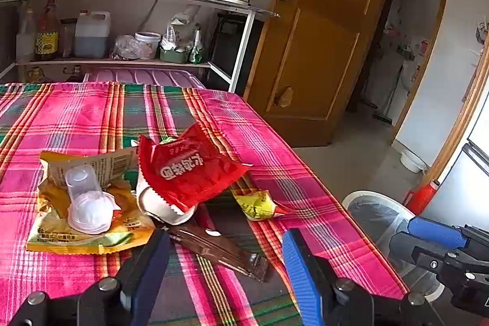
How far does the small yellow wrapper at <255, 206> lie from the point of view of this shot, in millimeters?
220 millimeters
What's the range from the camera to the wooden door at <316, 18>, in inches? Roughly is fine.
42 inches
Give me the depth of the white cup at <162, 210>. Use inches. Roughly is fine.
8 inches
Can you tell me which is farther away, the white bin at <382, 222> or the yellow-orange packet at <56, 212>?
the white bin
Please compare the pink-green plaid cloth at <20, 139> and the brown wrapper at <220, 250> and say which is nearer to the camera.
the brown wrapper
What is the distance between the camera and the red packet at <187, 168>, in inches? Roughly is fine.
9 inches
